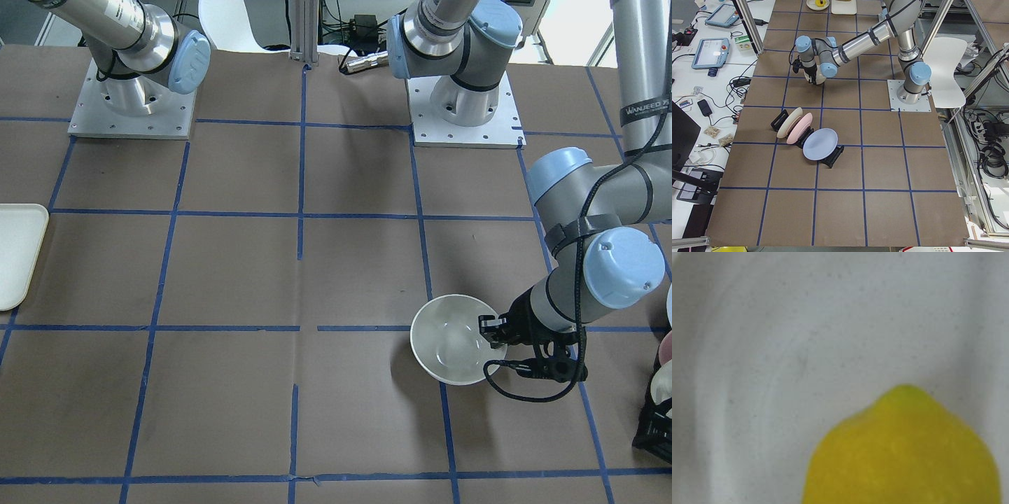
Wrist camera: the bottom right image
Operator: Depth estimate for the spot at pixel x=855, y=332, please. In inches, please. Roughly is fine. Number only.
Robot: 6
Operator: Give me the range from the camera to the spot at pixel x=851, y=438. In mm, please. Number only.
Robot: 131
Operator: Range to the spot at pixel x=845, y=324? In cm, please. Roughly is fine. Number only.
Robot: 16
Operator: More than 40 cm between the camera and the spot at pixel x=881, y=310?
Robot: no
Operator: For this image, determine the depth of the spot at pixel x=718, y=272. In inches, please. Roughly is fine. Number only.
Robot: 6
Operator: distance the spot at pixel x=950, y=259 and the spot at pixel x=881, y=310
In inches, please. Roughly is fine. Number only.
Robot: 1
